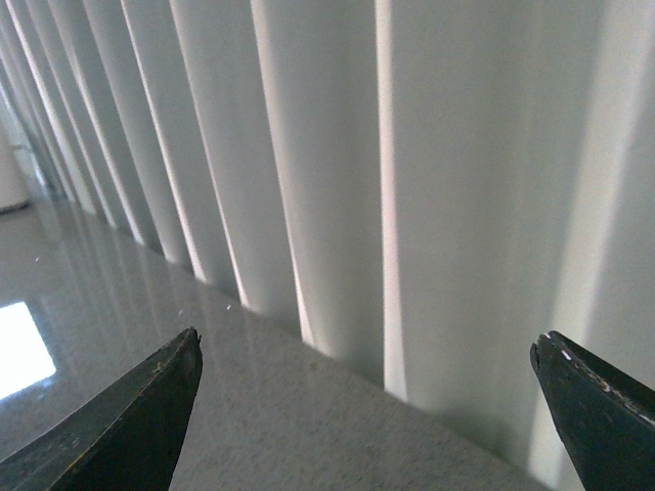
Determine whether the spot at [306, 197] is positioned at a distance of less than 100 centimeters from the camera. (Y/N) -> Y
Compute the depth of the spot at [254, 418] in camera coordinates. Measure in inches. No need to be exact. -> 17 inches
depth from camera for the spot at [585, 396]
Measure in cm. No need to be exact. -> 8 centimeters
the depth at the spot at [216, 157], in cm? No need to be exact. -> 53 centimeters
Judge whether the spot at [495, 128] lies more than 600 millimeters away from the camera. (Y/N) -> N
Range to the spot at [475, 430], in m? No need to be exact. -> 0.44 meters
